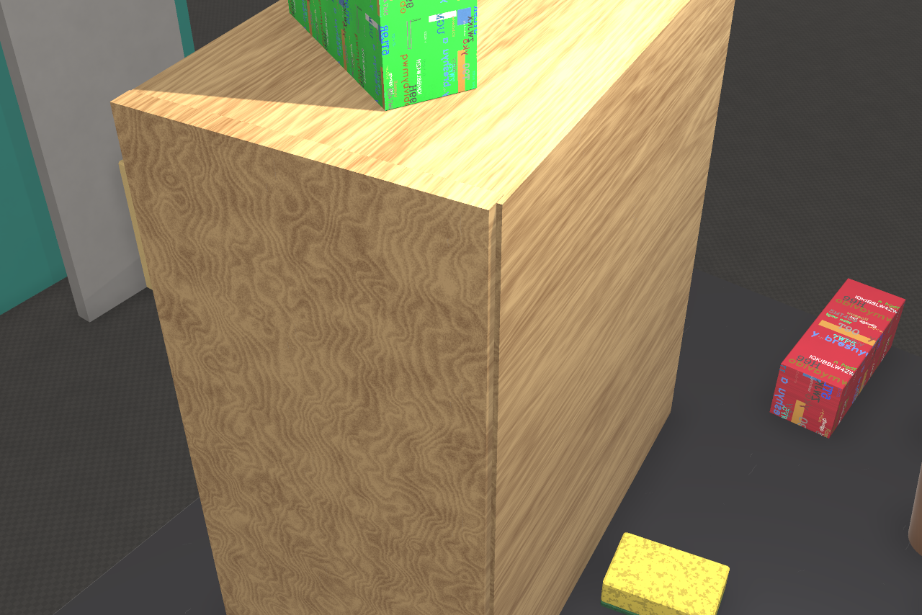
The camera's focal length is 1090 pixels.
The box seen at x=836, y=357 lies at a distance from the sponge seen at x=661, y=580 of about 14 in.
Measured in 3D, the distance from the surface at x=668, y=34 to the surface at x=240, y=143 is 13 in.
The picture puts the sponge seen at x=661, y=580 at a depth of 39 in.
Of the surface at x=668, y=34 and the box seen at x=836, y=357, the more remote from the camera is the box seen at x=836, y=357.
The picture puts the surface at x=921, y=511 at a depth of 41 in.
The camera depth at the surface at x=352, y=364 is 28 in.
